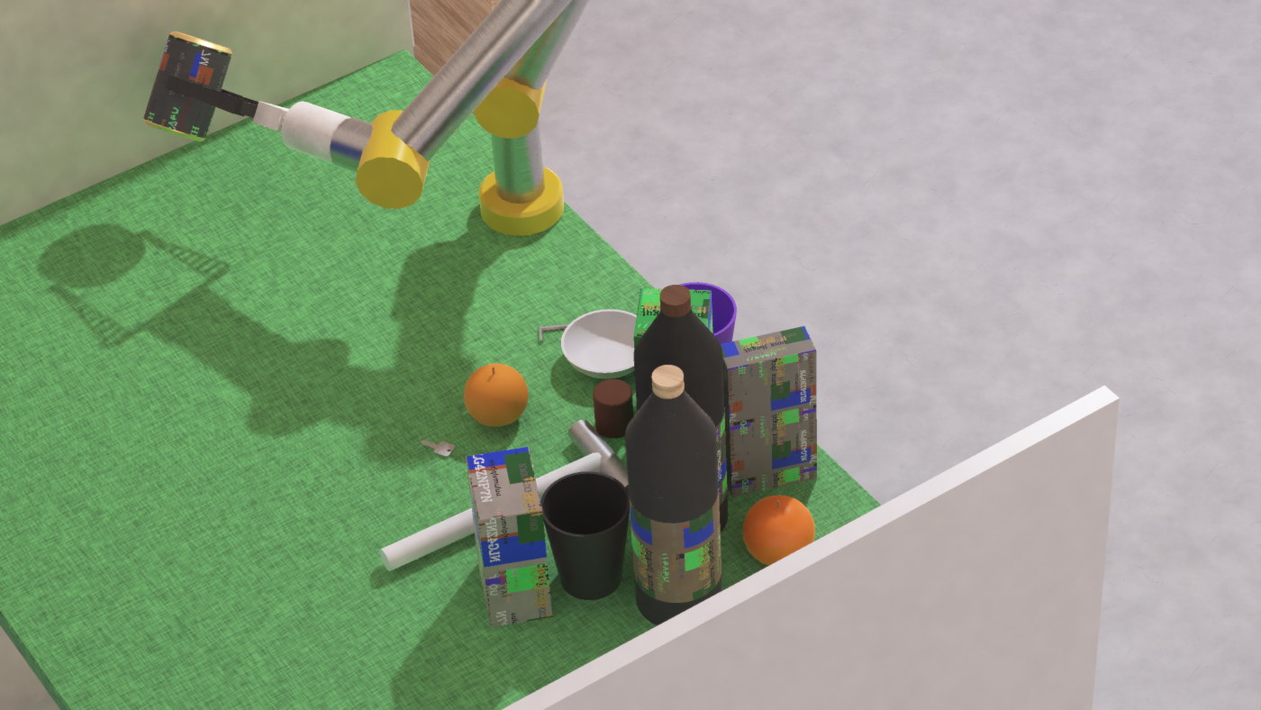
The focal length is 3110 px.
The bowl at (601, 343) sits 342 centimeters from the camera.
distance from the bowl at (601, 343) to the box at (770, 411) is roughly 31 centimeters
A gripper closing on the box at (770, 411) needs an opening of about 10 centimeters.
